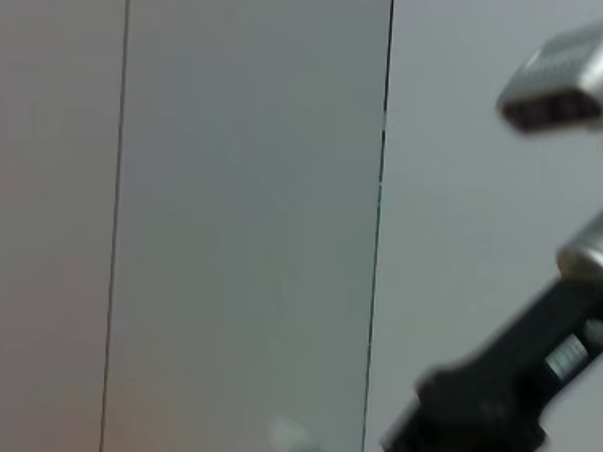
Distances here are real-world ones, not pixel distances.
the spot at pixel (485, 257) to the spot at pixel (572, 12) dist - 246 mm
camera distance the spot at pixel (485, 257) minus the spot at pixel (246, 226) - 172 mm
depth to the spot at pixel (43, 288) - 607 mm
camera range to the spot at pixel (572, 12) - 957 mm
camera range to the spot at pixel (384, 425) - 1011 mm
